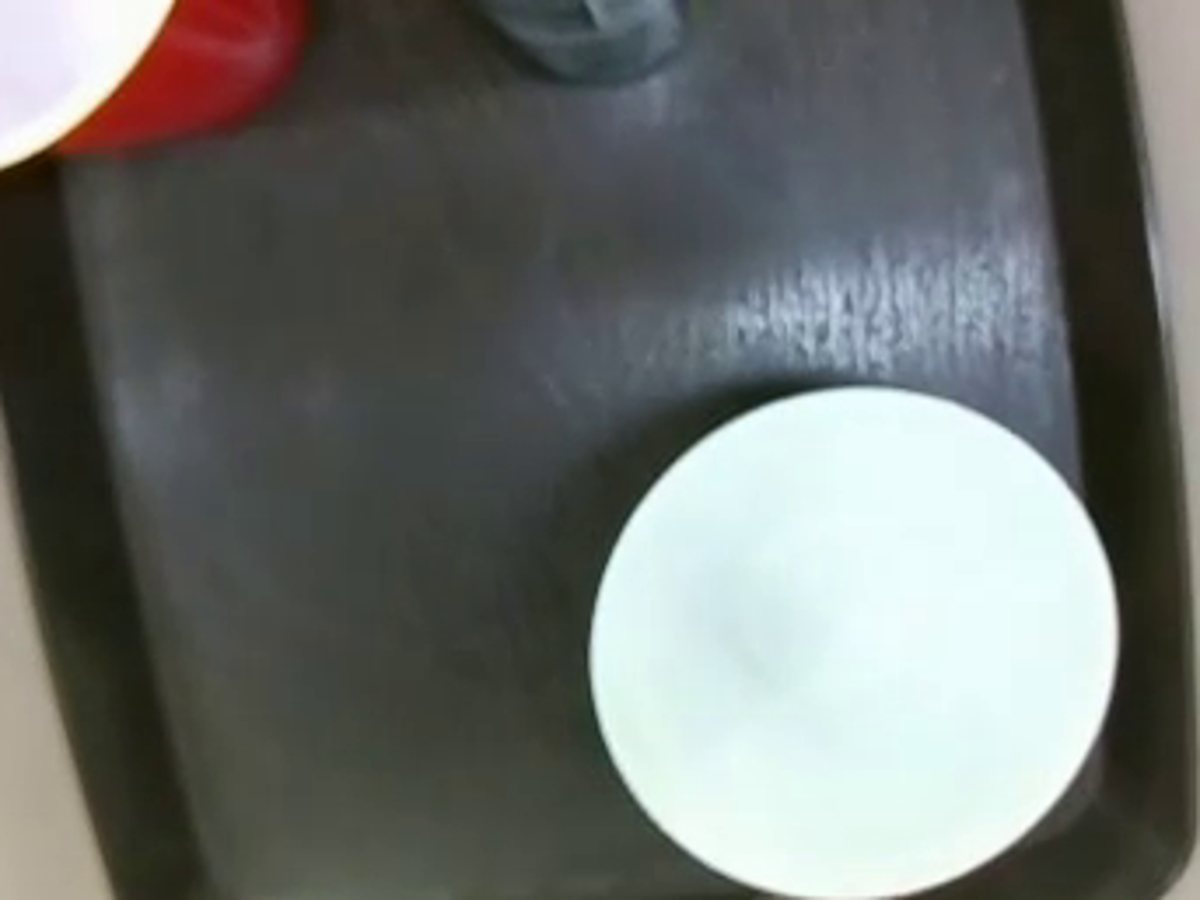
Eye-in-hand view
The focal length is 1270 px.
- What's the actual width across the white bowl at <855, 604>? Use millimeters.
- Maybe 109 millimeters.
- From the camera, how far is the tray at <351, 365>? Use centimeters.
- Roughly 30.3 centimeters.
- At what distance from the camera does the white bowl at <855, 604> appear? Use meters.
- Around 0.260 meters.
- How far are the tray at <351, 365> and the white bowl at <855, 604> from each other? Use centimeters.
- About 13.3 centimeters apart.
